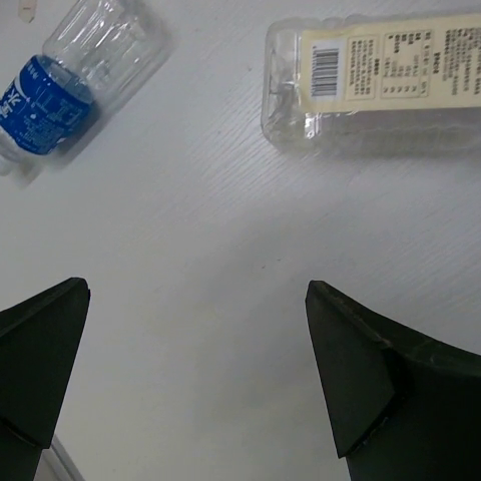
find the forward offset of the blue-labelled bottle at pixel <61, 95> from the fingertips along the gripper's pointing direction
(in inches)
8.7 inches
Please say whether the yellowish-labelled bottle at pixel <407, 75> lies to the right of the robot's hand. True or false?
true
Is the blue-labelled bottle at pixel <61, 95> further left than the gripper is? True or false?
true
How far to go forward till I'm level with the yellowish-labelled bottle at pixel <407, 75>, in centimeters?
14.0 centimeters
